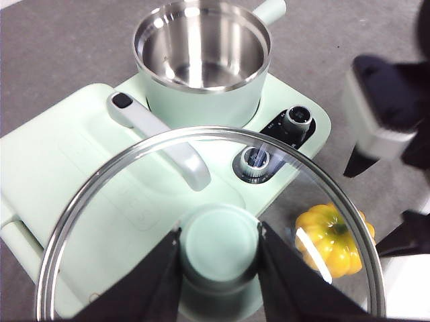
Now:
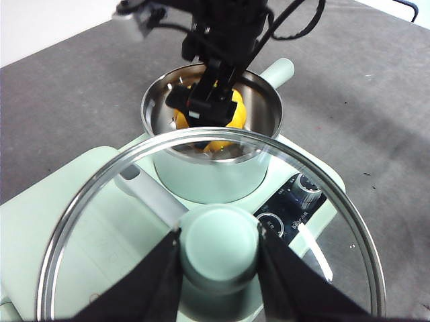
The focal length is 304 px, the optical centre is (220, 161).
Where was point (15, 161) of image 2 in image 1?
[13, 104]
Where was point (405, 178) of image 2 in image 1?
hidden
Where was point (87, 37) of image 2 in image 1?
out of view
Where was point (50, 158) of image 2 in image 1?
[47, 101]
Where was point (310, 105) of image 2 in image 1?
[303, 50]
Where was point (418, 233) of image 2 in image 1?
[399, 168]
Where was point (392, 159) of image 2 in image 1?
hidden
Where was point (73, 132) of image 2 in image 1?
[68, 76]
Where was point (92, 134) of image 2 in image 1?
[86, 78]
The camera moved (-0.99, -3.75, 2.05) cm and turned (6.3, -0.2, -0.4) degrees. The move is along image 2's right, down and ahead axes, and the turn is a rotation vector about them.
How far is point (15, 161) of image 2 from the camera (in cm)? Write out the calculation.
Match in image 1: (13, 104)
Lens distortion: small
Corrected for the turn = (13, 104) rotated by (-6.3, 0.2, 0.4) degrees = (18, 137)
Disparity in y = 137 - 161 = -24 px
Pixels from centre = 137 - 161 = -24 px
Depth = (focal length * move down - pixels from centre * move ahead) / disparity = (304 * (-3.75) - (-24) * 2.05) / (-24) = (-1140 - (-49.2)) / (-24) = -1090.8 / (-24) = 45.4 cm
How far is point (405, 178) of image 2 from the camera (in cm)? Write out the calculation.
Match in image 1: hidden, so can't triangulate
Estimated depth ≈ 45.6 cm
